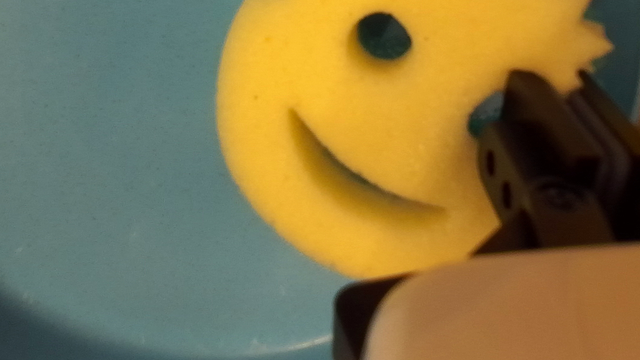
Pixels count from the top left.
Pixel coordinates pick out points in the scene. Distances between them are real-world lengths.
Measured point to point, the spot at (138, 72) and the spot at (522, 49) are 11.4 cm apart.
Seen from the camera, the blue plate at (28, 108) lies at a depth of 19.5 cm.
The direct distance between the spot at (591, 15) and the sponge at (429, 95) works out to 7.1 cm.
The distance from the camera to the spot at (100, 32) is 18.4 cm.
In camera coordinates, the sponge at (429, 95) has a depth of 15.3 cm.
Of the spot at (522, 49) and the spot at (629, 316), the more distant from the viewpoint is the spot at (522, 49).
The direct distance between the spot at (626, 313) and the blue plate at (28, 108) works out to 18.0 cm.
